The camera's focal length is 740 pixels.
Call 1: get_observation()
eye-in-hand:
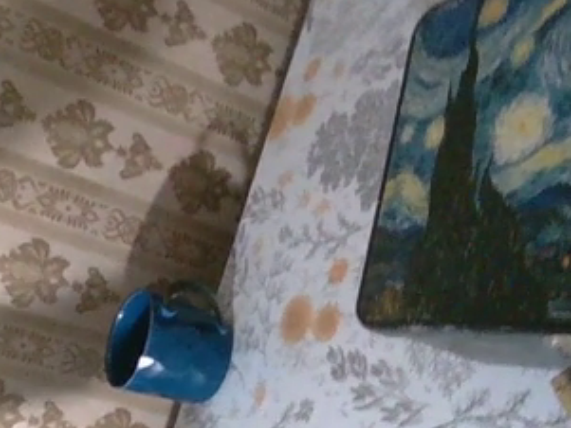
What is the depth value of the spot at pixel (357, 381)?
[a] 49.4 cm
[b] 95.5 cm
a
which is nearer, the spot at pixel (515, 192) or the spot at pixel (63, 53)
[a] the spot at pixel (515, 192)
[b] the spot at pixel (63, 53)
a
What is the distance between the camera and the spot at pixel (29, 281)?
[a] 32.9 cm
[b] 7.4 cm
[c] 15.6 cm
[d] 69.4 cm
d
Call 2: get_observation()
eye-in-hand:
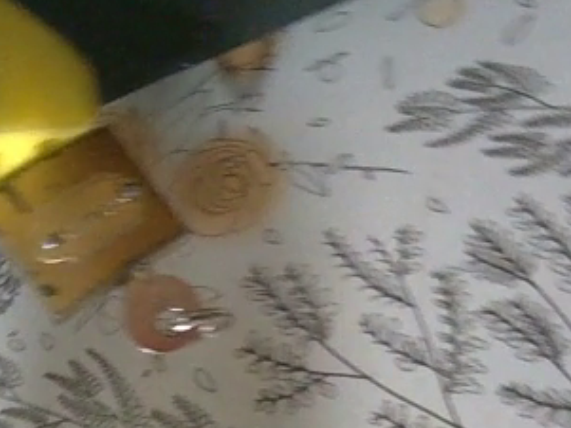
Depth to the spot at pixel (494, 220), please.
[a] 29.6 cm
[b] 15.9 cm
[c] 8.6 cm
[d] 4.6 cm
b
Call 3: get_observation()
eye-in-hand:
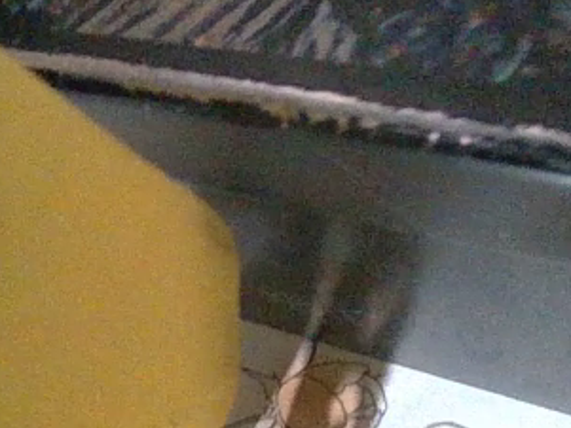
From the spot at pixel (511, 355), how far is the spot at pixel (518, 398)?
2.0 cm
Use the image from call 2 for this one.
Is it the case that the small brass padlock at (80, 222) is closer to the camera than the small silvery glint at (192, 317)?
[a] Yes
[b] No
a
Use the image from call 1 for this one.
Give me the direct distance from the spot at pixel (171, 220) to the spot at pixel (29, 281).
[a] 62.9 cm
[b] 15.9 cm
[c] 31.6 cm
b
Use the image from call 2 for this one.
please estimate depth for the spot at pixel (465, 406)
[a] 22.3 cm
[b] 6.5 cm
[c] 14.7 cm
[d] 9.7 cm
c
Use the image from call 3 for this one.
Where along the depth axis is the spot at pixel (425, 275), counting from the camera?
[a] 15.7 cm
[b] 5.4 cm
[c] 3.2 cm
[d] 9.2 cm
d
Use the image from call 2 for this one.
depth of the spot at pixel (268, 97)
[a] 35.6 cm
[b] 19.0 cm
b
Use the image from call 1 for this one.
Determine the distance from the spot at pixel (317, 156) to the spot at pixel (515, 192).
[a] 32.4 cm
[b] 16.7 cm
a
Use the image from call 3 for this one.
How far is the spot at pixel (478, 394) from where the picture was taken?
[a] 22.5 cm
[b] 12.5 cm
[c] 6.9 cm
b
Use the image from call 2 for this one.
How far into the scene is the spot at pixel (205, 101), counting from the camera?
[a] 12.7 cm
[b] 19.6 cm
b
